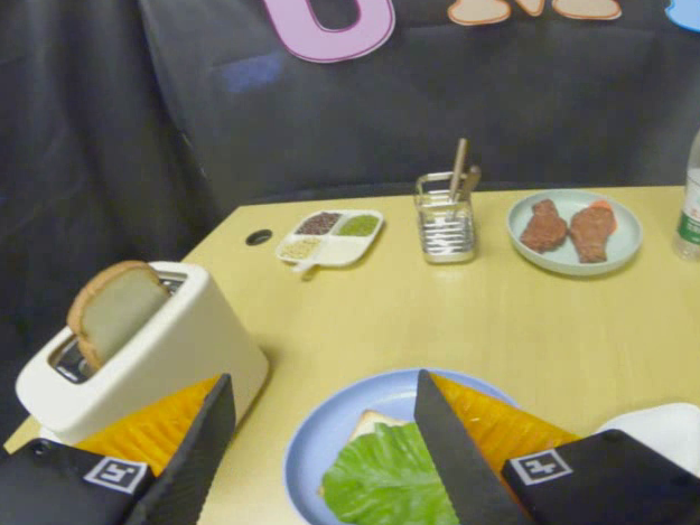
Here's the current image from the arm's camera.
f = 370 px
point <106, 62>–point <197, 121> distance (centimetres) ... 31
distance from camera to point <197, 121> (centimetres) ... 81
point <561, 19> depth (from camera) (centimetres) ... 46
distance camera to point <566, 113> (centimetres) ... 60
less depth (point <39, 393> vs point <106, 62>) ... point <39, 393>
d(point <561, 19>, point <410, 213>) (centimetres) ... 56
